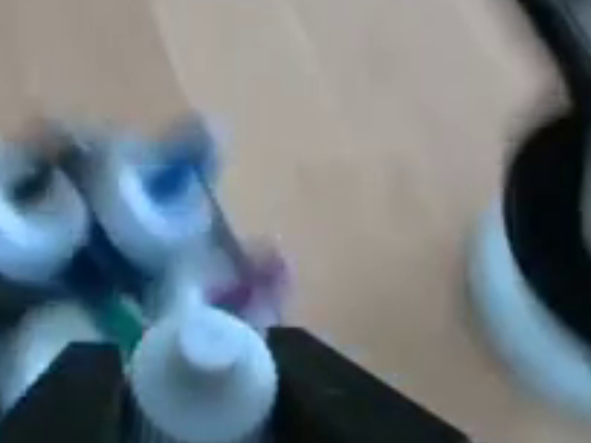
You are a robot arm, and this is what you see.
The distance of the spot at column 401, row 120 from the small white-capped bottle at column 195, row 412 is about forty-five centimetres.
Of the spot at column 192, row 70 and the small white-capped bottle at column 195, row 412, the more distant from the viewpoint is the spot at column 192, row 70.
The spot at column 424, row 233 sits forty-eight centimetres from the camera.
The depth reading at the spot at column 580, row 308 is forty-one centimetres.
